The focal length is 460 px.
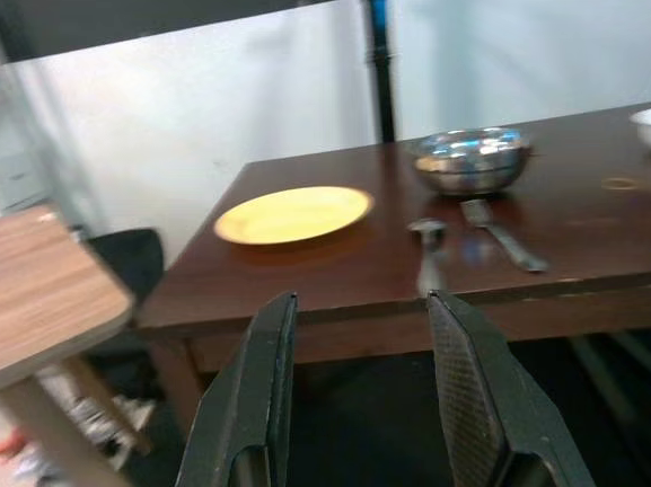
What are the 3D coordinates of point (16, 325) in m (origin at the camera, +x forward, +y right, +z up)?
(0.420, -0.293, -0.078)

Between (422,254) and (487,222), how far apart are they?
0.300ft

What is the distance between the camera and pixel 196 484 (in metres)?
0.06

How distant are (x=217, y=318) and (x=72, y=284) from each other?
19.8 cm

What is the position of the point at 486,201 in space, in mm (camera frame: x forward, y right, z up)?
(549, 193, 50)

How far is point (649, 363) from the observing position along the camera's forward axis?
3.332ft

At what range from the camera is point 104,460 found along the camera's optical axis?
49.0cm

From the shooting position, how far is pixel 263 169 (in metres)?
0.89

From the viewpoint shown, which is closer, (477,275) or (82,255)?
(477,275)

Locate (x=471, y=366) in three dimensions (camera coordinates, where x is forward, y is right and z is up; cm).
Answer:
(8.0, 2.5, -2.2)

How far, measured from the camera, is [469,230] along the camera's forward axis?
0.49 metres

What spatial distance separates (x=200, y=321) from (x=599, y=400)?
0.94m

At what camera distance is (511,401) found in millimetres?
72

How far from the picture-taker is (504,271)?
411mm

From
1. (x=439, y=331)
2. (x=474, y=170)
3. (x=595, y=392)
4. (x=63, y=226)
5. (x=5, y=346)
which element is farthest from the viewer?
(x=595, y=392)

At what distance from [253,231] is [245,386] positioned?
1.718 feet

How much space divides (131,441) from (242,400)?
111.8cm

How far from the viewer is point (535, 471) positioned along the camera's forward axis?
6.5 centimetres

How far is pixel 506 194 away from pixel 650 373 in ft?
2.38

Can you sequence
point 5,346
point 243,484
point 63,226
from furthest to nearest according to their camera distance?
point 63,226 → point 5,346 → point 243,484

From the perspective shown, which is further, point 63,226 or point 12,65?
point 12,65

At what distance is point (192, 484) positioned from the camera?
0.06 m

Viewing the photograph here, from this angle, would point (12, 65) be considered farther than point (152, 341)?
Yes
